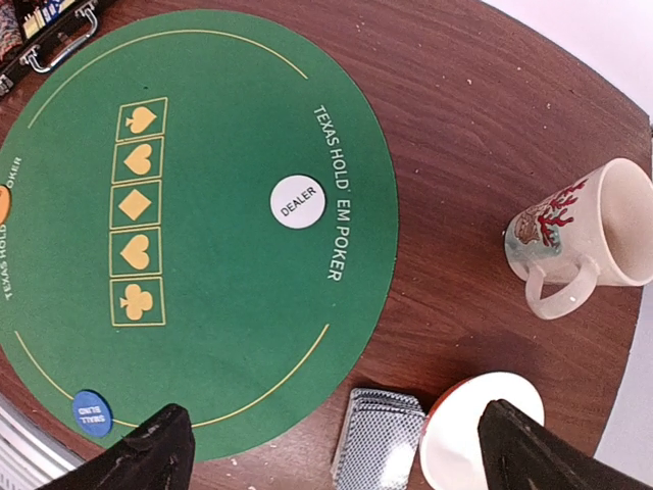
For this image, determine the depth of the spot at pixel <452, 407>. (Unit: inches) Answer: 9.4 inches.
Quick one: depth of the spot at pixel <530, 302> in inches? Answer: 8.7 inches.
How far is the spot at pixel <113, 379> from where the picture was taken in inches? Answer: 10.4 inches.
